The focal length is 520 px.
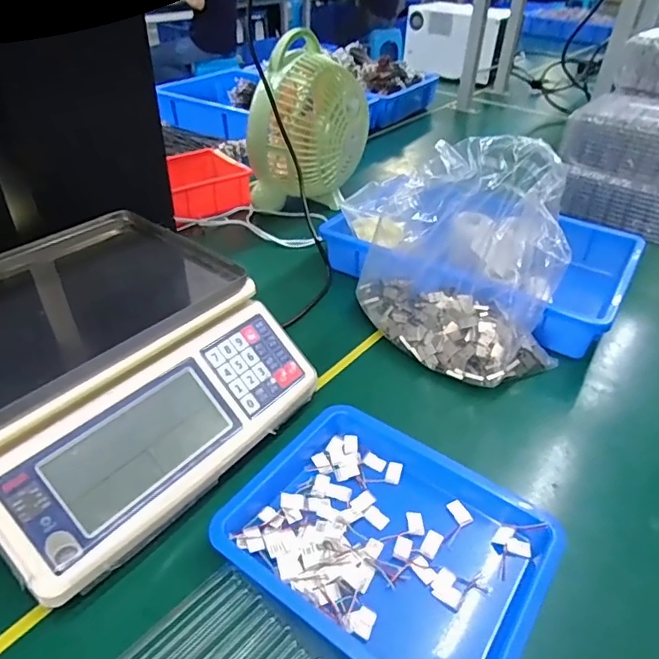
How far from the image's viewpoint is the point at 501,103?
63.68 inches

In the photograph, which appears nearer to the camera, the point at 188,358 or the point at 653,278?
the point at 188,358

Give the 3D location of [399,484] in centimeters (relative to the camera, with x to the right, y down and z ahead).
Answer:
(5.9, 13.1, 43.9)

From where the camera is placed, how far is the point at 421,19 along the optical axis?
1.617 metres

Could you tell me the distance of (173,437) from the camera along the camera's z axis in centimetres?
41.6

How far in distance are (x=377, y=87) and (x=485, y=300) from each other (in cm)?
88.5

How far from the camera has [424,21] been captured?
161.5 cm

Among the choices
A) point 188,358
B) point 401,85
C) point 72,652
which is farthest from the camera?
point 401,85

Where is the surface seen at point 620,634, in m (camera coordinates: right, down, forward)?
(0.196, 0.206, 0.352)

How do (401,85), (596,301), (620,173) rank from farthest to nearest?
(401,85) > (620,173) > (596,301)

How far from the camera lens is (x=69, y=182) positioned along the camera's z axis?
568mm

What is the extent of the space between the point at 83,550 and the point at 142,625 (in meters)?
0.067

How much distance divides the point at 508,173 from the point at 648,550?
1.057 ft

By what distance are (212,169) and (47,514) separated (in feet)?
2.306

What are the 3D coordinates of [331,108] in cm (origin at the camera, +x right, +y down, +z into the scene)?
(0.3, -31.5, 74.1)

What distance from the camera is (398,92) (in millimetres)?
1250

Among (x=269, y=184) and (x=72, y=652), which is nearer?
(x=72, y=652)

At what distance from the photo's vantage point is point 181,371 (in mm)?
435

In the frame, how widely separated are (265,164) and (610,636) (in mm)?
702

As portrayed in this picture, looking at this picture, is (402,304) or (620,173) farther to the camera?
(620,173)

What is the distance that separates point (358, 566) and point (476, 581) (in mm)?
86

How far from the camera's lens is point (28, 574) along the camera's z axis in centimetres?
33.2

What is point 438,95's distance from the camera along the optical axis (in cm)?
141.5
